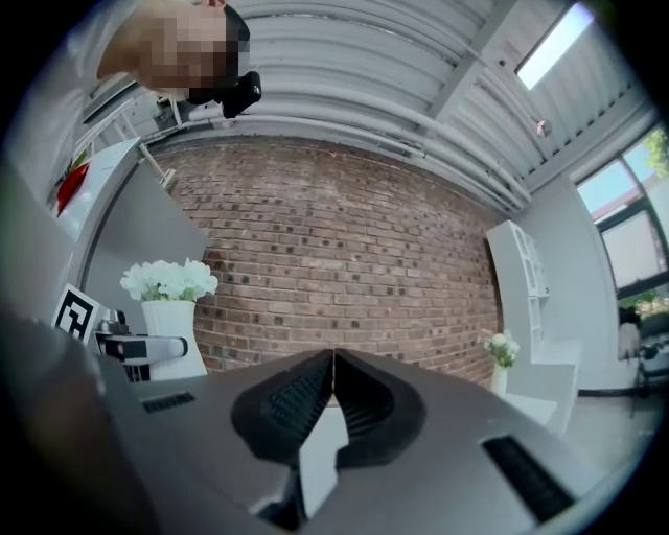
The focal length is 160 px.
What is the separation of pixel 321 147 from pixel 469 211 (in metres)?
1.533

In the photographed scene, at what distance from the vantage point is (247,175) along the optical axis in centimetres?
86.3

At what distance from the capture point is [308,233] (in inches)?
32.64

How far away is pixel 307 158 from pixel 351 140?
1.684ft

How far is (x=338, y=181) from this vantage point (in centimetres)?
98.6

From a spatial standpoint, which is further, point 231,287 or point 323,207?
point 323,207

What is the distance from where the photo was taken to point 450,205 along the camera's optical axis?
3.939 ft

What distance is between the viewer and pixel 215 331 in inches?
23.48

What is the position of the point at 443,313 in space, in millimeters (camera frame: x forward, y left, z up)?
(853, -672, -285)

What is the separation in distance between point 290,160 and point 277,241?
65.4cm

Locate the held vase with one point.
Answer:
(172, 328)

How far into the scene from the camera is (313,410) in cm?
8.1

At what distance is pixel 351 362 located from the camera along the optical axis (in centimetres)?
8.7

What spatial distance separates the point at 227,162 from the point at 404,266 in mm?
1389

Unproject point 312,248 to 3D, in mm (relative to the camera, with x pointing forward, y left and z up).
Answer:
(809, 124, 105)

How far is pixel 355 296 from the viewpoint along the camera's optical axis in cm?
78.2

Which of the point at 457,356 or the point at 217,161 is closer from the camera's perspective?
the point at 457,356
